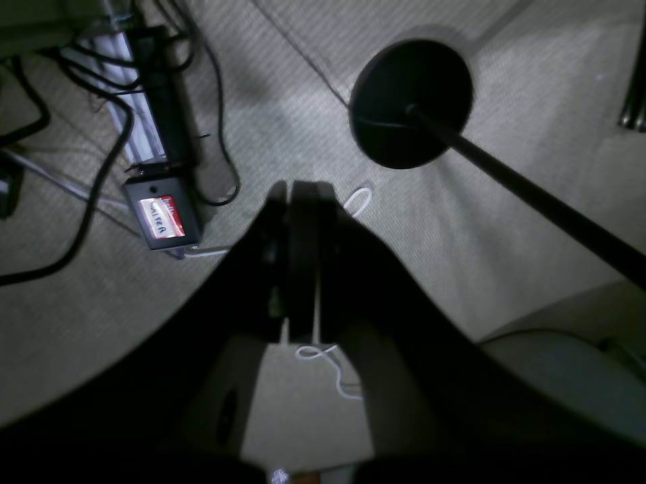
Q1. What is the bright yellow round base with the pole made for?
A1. The round base with the pole is black, not yellow, and the photo doesn't show what it's for.

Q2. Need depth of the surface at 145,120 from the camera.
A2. 0.549 m

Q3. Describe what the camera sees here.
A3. The camera looks down at a grey, carpet-like floor, with a dark gripper silhouetted at the bottom centre. A round black base with a long pole stands at the upper right, and at the left there are black cables and a small black box with a red and white label. A thin pale cord or wire also lies on the floor near the gripper.

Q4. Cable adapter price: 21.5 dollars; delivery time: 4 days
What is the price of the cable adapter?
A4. The cable adapter costs 21.5 dollars.

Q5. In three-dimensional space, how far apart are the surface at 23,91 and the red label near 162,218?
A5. 0.277 m

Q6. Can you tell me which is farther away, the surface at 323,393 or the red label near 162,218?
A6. The surface at 323,393

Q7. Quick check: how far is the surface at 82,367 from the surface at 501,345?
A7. 1.087 m

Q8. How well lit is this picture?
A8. Rather dim, with dark shadows.

